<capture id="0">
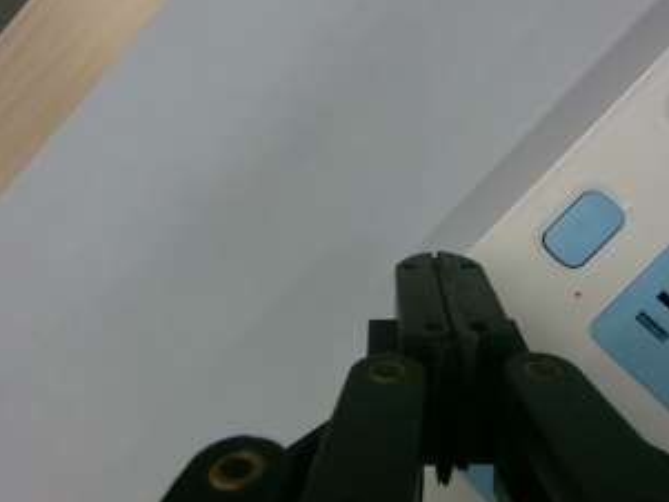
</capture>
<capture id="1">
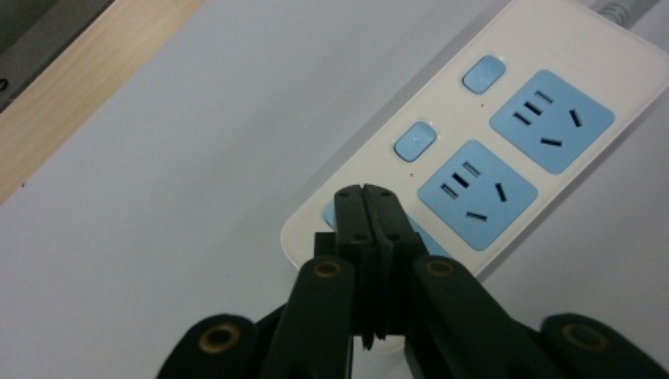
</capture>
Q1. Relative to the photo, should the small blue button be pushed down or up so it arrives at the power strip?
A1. down

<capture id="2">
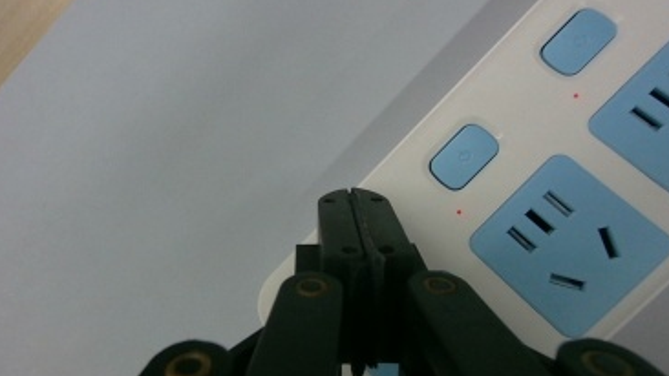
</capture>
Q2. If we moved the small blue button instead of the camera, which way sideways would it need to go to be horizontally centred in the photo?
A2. left

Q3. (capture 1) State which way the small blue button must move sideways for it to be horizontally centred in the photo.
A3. left

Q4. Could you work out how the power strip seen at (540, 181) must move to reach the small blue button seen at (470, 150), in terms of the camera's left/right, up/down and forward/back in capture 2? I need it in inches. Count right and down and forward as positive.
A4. -0.6, -0.3, +0.2

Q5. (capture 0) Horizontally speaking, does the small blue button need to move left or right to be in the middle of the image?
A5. left

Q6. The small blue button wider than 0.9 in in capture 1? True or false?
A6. false

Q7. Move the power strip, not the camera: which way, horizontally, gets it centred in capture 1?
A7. left

